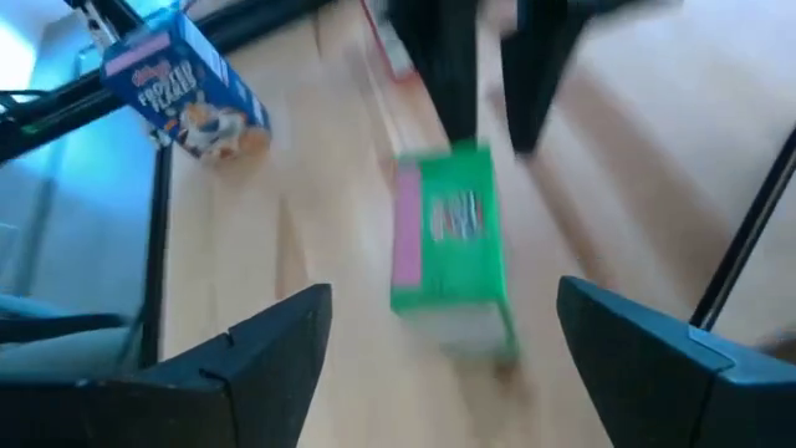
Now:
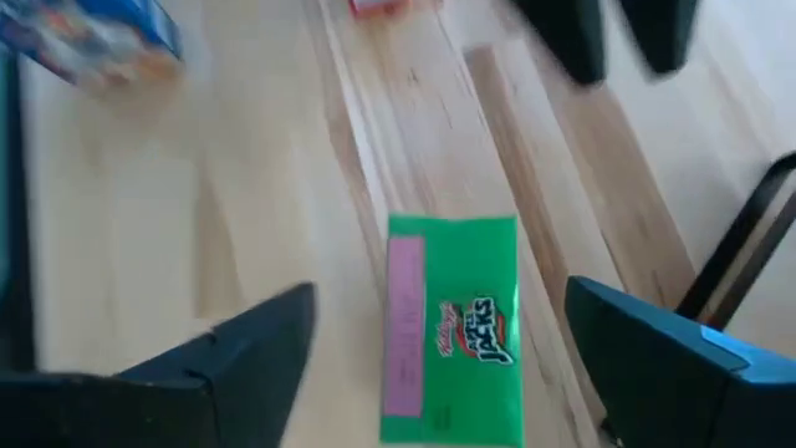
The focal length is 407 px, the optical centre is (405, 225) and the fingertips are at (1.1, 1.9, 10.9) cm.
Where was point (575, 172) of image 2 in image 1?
[597, 169]
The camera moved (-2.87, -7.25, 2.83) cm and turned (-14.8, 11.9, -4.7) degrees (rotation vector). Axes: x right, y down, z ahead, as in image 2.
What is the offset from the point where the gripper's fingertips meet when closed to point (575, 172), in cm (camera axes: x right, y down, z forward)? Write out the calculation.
In image 1: (597, 169)
Lens distortion: small
Corrected for the turn = (597, 169) rotated by (14.8, -11.9, 4.7) degrees = (518, 77)
Shift in y = 77 - 172 = -95 px
Pixels from centre = 77 - 225 = -148 px
Depth = (focal length × move down - pixels from centre × move ahead) / shift = (407 × (-7.25) - (-148) × 2.83) / (-95) = (-2950.75 - (-418.84)) / (-95) = -2531.91 / (-95) = 26.7 cm
Right of the camera = (x - centre x) × depth / focal length = (575 - 405) × 26.7 / 407 = 11.2 cm
Down from the camera = (y - centre y) × depth / focal length = (172 - 225) × 26.7 / 407 = -3.5 cm
Offset = (right, down, depth) - fingertips = (11.2, -3.5, 26.7) - (1.1, 1.9, 10.9) = (10.1, -5.4, 15.8) cm
Between the fingers? no
